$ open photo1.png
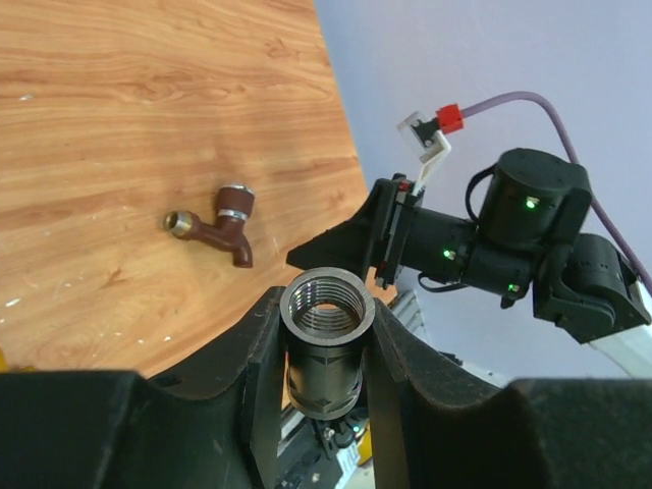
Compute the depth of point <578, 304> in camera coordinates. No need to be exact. It's roughly 34 cm from the lens.
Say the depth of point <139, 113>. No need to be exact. I'd say 41 cm.
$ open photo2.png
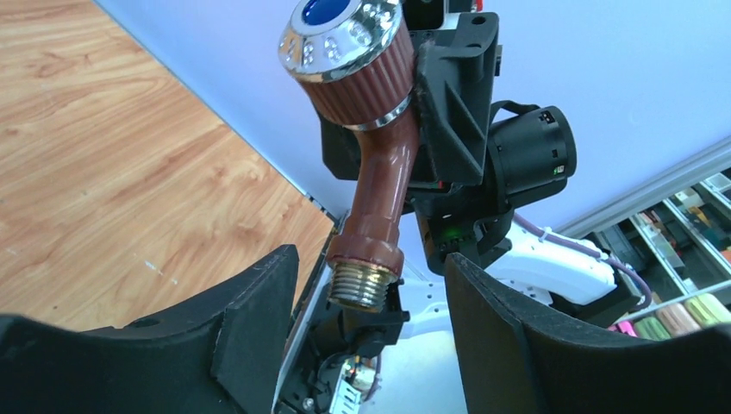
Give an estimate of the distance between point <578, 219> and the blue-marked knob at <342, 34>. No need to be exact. Roughly 73 cm in a straight line.
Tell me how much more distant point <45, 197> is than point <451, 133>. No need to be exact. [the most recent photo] I'd say 22 cm.
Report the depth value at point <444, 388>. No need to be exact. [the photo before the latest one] Around 7 cm.
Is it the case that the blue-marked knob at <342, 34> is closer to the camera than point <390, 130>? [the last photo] Yes
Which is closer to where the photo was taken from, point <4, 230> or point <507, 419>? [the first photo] Point <507, 419> is nearer.
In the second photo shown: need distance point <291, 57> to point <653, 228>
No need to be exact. About 514 cm, straight-line.
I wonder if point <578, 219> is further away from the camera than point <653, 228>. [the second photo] No
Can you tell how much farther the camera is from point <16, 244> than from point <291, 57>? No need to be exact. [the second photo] It's 23 cm farther away.
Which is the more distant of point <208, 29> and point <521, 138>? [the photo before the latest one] It's point <521, 138>.
